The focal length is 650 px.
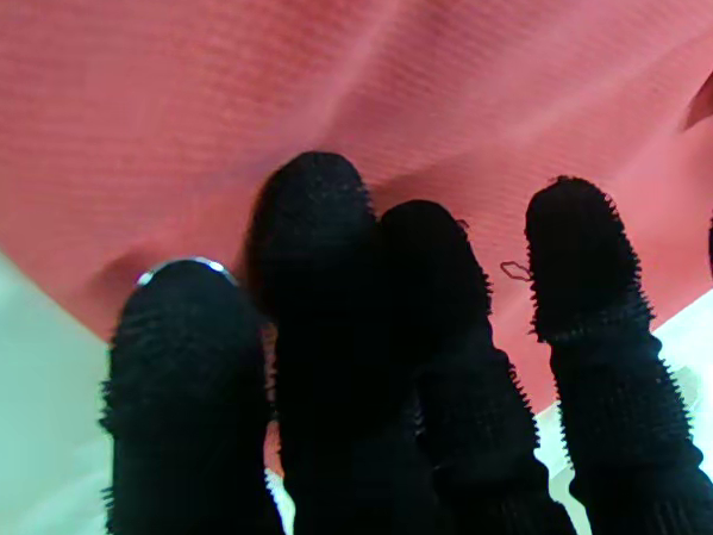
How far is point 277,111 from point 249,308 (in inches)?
1.29

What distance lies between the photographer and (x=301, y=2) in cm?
9.7

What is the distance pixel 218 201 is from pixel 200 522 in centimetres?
5.2

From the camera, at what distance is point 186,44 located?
0.312 ft

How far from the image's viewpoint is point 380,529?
8.7cm

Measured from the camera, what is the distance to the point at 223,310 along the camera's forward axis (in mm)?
91

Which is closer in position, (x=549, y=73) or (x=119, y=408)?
(x=119, y=408)

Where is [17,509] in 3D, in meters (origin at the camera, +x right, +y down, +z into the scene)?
(-0.066, 0.049, 0.146)

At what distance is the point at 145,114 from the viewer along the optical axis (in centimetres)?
9.9

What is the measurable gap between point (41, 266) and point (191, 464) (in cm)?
4.3

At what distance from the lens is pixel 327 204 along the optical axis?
0.10 m

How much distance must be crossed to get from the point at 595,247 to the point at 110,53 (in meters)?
0.07

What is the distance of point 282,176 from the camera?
0.11 metres

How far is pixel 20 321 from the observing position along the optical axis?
11.7cm

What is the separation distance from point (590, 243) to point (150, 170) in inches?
2.67

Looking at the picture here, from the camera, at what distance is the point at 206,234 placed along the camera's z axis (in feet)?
0.39

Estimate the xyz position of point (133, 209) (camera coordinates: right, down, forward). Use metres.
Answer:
(-0.032, -0.009, 0.109)

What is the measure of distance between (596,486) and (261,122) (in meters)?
0.08

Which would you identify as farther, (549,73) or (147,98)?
(549,73)

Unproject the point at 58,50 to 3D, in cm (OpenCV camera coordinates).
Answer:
(-3.4, -2.6, 8.9)
